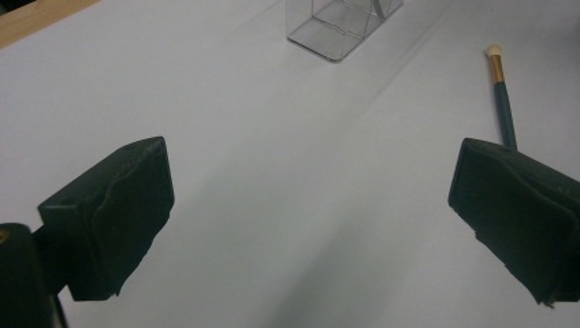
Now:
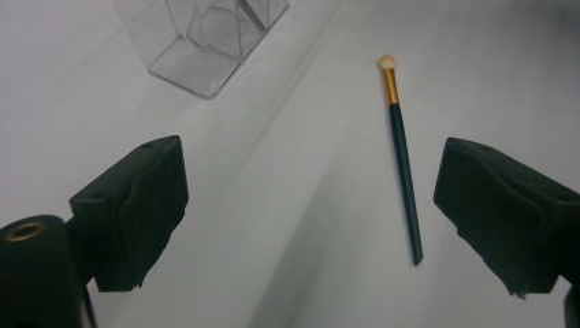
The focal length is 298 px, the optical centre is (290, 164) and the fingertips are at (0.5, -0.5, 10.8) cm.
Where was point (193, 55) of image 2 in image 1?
[324, 30]
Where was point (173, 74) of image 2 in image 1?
[307, 42]
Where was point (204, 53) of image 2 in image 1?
[333, 30]
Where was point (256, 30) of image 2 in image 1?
[376, 18]
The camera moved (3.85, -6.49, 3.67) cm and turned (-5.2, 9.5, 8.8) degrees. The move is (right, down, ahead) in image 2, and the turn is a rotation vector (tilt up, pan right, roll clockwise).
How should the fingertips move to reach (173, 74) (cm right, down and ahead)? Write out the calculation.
Same point in image 1: (307, 42)
Lens distortion: small
Corrected for the turn = (307, 42) rotated by (5.2, -9.5, -8.8) degrees = (235, 10)
Parallax in y = 10 - 74 = -64 px
Pixels from centre = 10 - 164 = -154 px
Depth = (focal length * move down - pixels from centre * move ahead) / parallax = (298 * (-6.49) - (-154) * 3.67) / (-64) = (-1934.02 - (-565.18)) / (-64) = -1368.84 / (-64) = 21.4 cm
Right of the camera = (x - centre x) * depth / focal length = (173 - 290) * 21.4 / 298 = -8.4 cm
Down from the camera = (y - centre y) * depth / focal length = (74 - 164) * 21.4 / 298 = -6.5 cm
Offset = (right, down, depth) - fingertips = (-8.4, -6.5, 21.4) - (0.5, -0.5, 10.8) = (-8.9, -6.0, 10.6) cm
Between the fingers? no
